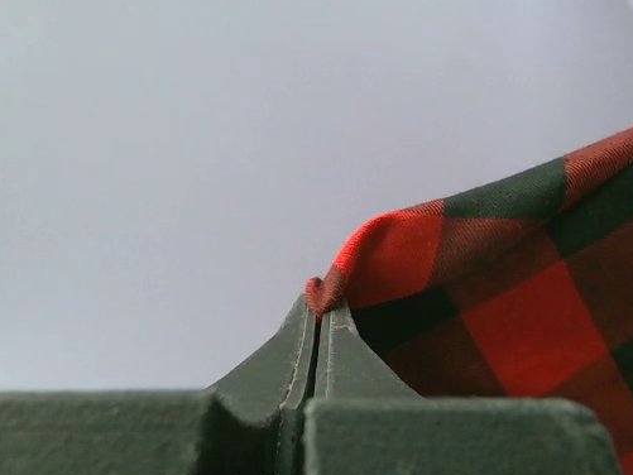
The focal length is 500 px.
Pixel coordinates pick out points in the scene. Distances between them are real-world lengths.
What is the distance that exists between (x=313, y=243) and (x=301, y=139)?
15.4 cm

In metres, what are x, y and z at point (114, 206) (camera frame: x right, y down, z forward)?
(-0.276, -0.042, 0.692)

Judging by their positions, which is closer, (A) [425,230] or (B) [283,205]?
(A) [425,230]

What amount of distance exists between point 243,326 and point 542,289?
594 mm

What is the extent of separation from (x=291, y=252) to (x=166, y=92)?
285 millimetres

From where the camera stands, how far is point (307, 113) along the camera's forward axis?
740 mm

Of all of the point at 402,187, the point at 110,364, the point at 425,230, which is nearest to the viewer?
the point at 425,230

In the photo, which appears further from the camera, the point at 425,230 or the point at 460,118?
the point at 460,118

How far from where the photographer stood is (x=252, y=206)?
722 mm

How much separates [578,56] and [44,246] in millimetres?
882

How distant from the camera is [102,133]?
27.28 inches

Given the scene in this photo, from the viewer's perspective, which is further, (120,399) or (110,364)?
(110,364)

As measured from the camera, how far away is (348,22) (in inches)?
29.76

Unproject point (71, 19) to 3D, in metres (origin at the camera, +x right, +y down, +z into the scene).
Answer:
(-0.334, -0.297, 0.692)

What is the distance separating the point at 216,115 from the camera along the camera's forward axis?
71.7cm

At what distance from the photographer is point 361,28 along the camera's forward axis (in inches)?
29.87

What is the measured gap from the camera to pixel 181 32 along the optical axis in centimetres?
71.3

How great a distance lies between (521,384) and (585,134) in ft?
2.60

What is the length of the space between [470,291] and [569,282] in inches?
1.38

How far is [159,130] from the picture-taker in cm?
70.5

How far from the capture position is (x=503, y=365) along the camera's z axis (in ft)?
0.53

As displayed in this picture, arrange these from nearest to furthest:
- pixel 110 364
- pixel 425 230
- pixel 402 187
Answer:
pixel 425 230, pixel 110 364, pixel 402 187

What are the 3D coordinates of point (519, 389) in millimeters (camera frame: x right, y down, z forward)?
(68, 51, 161)
